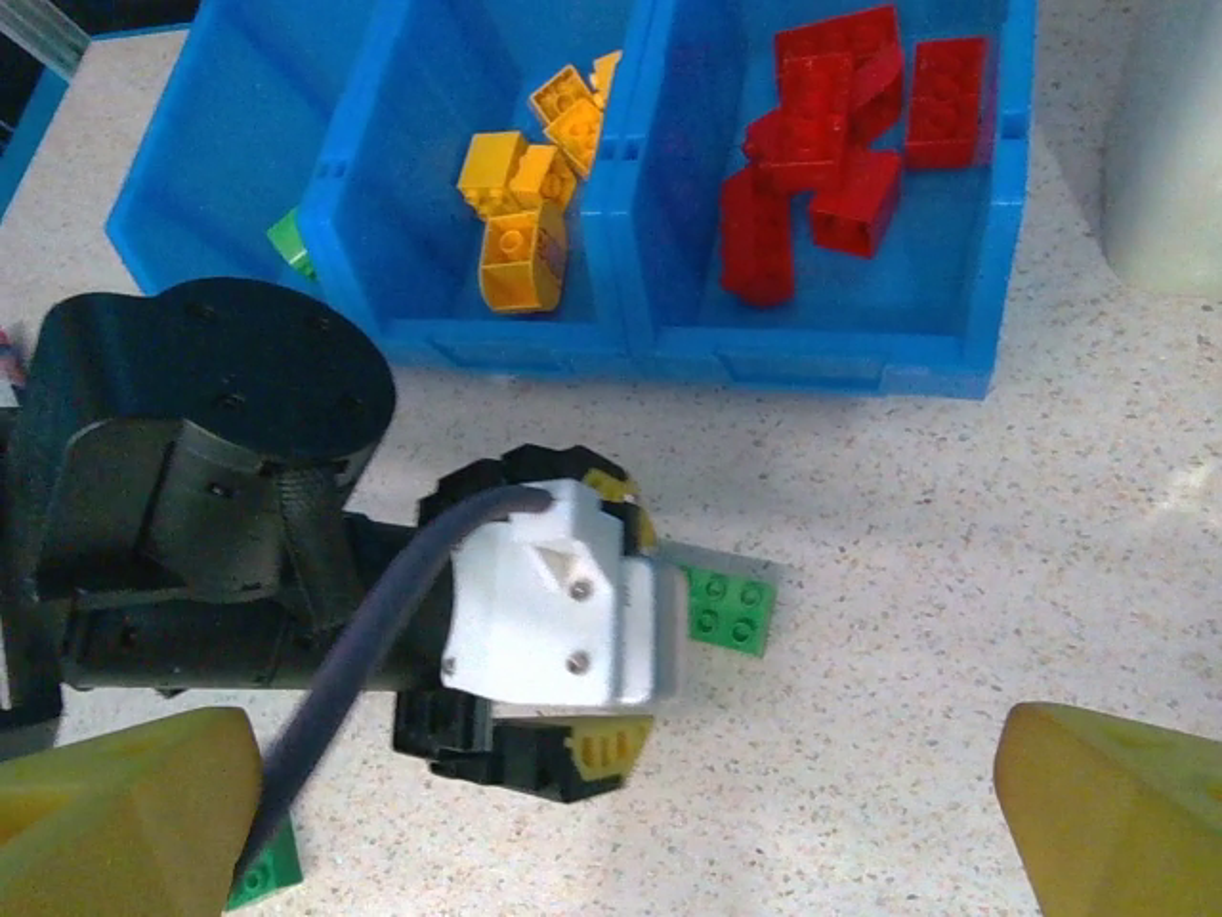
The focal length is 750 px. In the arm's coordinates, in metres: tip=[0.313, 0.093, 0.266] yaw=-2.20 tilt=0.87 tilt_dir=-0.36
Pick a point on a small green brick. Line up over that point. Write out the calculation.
Small green brick: pixel (728, 606)
Spot straight below the gripper: (808, 750)
Offset right in the picture: about -0.027 m
Offset up in the picture: about 0.059 m
Picture right, in the arm's axes = (cos(yaw), sin(yaw)) = (cos(-2.20), sin(-2.20)) = (-0.589, -0.808)
Picture up, in the arm's axes = (-sin(yaw), cos(yaw)) = (0.808, -0.589)
Move = offset right * picture right + offset up * picture up = -0.027 * (-0.589, -0.808) + 0.059 * (0.808, -0.589) = (0.064, -0.013) m
New position = tip + move = (0.313, 0.093) + (0.064, -0.013) = (0.377, 0.080) m
Length of the move = sqrt(0.064^2 + (-0.013)^2) = 0.065 m
Already lined up (within 0.02 m)? 0.065 >= 0.02, so no
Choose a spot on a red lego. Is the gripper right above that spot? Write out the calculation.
Red lego: pixel (948, 75)
Spot straight below the gripper: (808, 750)
Offset right in the picture: about 0.103 m
Offset up in the picture: about 0.312 m
Picture right, in the arm's axes = (cos(yaw), sin(yaw)) = (cos(-2.20), sin(-2.20)) = (-0.589, -0.808)
Picture up, in the arm's axes = (-sin(yaw), cos(yaw)) = (0.808, -0.589)
Move = offset right * picture right + offset up * picture up = 0.103 * (-0.589, -0.808) + 0.312 * (0.808, -0.589) = (0.191, -0.267) m
New position = tip + move = (0.313, 0.093) + (0.191, -0.267) = (0.504, -0.174) m
Length of the move = sqrt(0.191^2 + (-0.267)^2) = 0.328 m
Lined up (within 0.02 m)? 0.328 >= 0.02, so no
